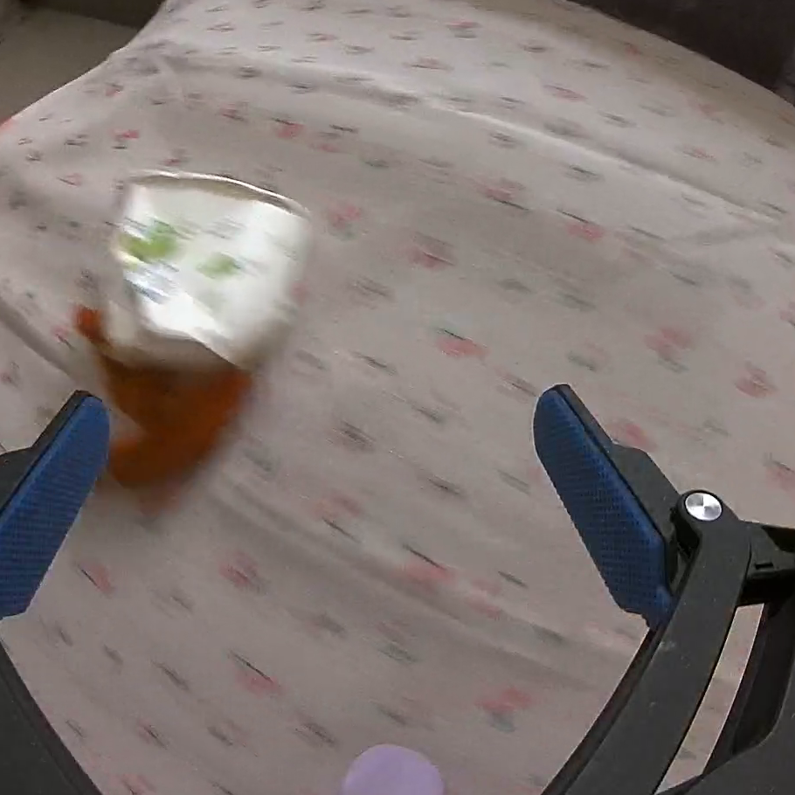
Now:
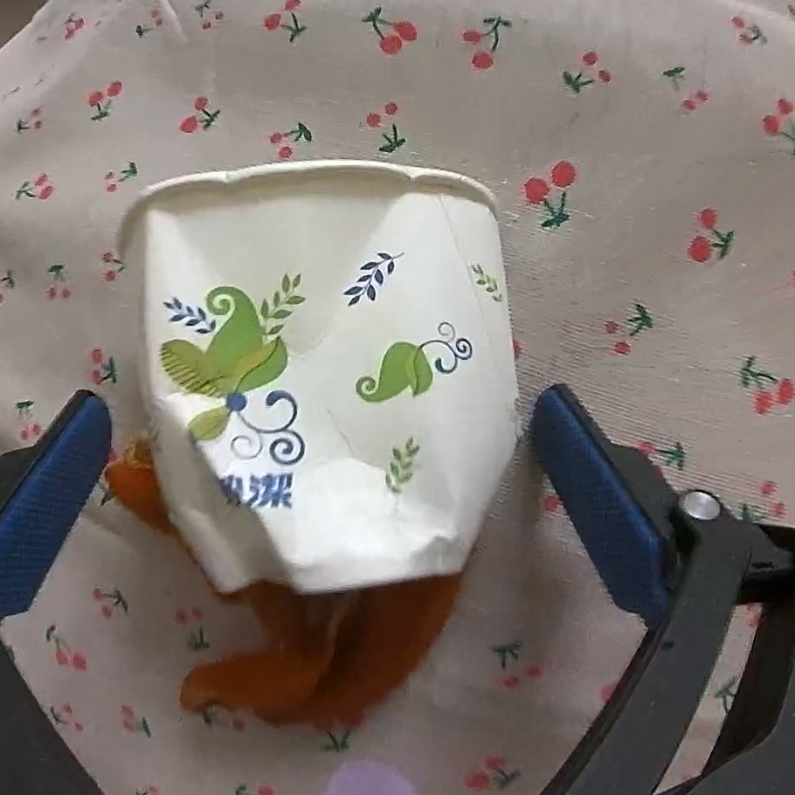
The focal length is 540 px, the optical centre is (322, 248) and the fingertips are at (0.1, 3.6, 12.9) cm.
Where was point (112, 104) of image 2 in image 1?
[129, 142]
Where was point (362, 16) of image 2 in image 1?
[275, 116]
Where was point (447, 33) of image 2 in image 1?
[316, 132]
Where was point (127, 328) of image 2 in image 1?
[108, 261]
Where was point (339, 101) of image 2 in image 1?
[249, 161]
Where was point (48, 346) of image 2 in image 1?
[57, 265]
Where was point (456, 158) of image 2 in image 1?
[297, 196]
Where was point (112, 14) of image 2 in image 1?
[140, 87]
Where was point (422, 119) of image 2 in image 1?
[287, 176]
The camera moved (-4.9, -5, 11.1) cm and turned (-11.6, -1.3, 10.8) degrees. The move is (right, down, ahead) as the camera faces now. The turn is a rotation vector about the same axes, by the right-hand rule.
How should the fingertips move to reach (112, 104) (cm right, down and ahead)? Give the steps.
Match in image 1: (129, 142)
Lens distortion: too large to triangulate
Estimated depth ≈ 18.1 cm
Right of the camera ≈ -7.6 cm
Down from the camera ≈ -5.2 cm
From the fingertips = (right, down, depth) - fingertips = (-7.6, -5.2, 18.1) - (0.1, 3.6, 12.9) = (-7.7, -8.8, 5.2) cm
Between the fingers? no
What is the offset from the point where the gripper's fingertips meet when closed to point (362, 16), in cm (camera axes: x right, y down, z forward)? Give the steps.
Match in image 1: (275, 116)
Lens distortion: significant, but it mostly cancels in the depth
With the camera's turn undone = (275, 116) rotated by (11.6, 1.3, -10.8) degrees = (248, 5)
Parallax in x = 248 - 362 = -114 px
Pixels from centre = 248 - 322 = -74 px
Depth = (focal length × move right - pixels from centre × move ahead) / parallax = (540 × (-4.9) - (-74) × 11.1) / (-114) = (-2646 - (-821.4)) / (-114) = -1824.6 / (-114) = 16.0 cm
Right of the camera ≈ 1.3 cm
Down from the camera ≈ -7.4 cm
From the fingertips = (right, down, depth) - fingertips = (1.3, -7.4, 16.0) - (0.1, 3.6, 12.9) = (1.2, -11.0, 3.1) cm
Between the fingers? no
